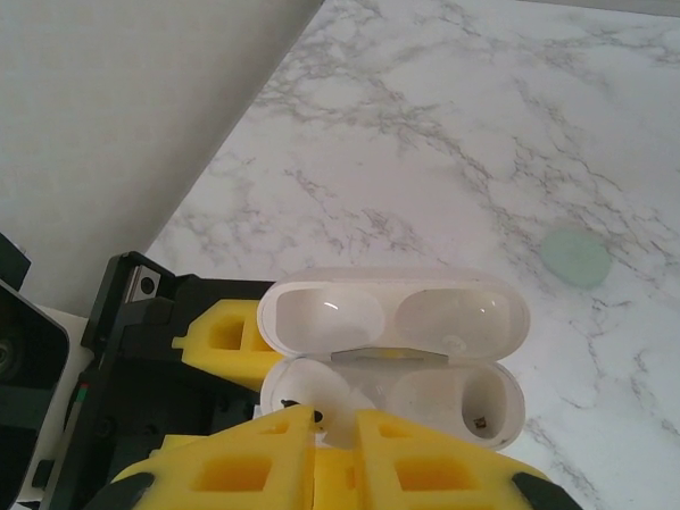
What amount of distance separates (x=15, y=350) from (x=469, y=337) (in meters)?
0.100

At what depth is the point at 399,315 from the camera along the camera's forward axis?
0.328ft

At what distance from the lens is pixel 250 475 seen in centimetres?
7.1

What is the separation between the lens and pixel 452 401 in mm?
103

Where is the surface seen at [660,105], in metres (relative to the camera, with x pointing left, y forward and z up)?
(-0.315, 0.444, 0.148)

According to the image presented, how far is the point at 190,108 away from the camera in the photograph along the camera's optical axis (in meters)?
0.693

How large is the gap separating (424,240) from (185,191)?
403 mm

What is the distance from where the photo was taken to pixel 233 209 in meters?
0.626

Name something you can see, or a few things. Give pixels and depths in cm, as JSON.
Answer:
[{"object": "marble table", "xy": [446, 127], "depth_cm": 53.5}]

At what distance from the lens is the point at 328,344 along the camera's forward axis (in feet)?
0.345

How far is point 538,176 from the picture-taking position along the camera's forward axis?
0.466 metres

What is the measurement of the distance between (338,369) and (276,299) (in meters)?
0.022

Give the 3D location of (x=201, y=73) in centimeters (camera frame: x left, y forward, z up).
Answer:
(21.2, 68.3, 28.0)

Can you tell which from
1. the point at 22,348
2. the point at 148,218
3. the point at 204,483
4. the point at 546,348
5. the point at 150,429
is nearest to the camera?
the point at 204,483

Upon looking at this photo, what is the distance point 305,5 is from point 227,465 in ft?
2.797

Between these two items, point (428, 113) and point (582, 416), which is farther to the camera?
point (428, 113)

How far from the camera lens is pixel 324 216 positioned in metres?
0.557

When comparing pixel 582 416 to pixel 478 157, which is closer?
pixel 582 416
